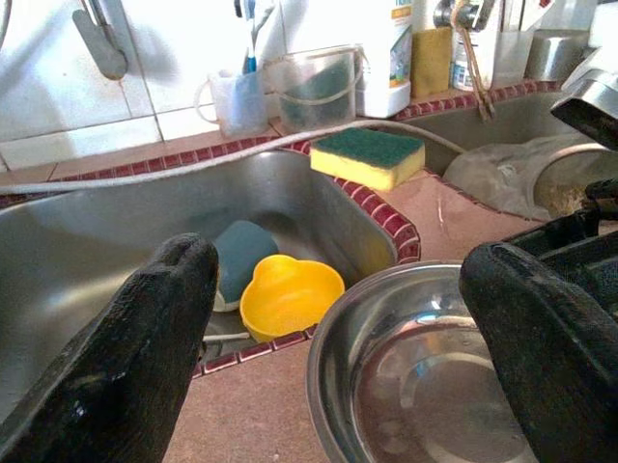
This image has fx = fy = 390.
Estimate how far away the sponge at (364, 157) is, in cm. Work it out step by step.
Physical size ≈ 11.4 cm
Opposite edges: (311, 148), (420, 168)
Apparent size = √((420 − 311)² + (168 − 148)²) = 111 px
Depth = focal length × physical size ÷ apparent size = 390 × 11.4 ÷ 111 = 40.1 cm
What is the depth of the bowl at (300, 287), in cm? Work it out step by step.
Physical size ≈ 10.7 cm
Opposite edges: (241, 307), (339, 275)
Apparent size = √((339 − 241)² + (307 − 275)²) = 103 px
Depth = focal length × physical size ÷ apparent size = 390 × 10.7 ÷ 103 = 40.5 cm
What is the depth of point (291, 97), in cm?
47.0
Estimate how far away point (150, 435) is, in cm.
6.5
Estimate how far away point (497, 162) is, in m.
0.574
